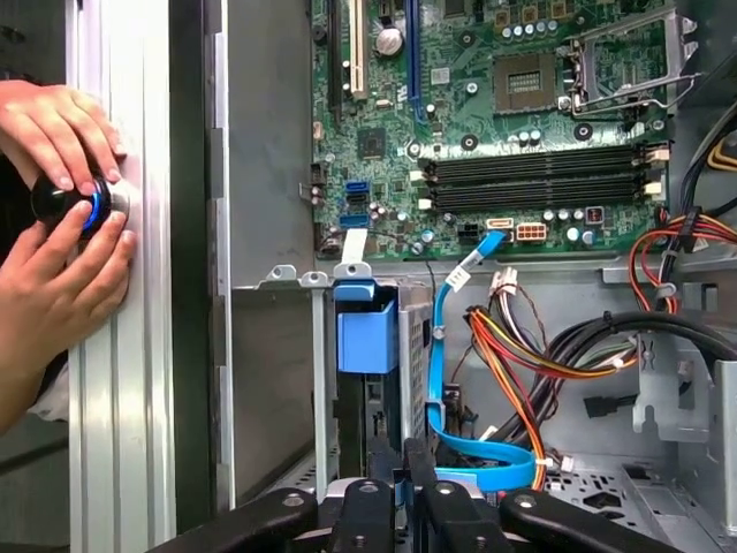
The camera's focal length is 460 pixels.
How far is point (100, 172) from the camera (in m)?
0.40
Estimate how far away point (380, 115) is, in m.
0.34
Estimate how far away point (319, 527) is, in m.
0.10
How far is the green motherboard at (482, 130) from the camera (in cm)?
31.6
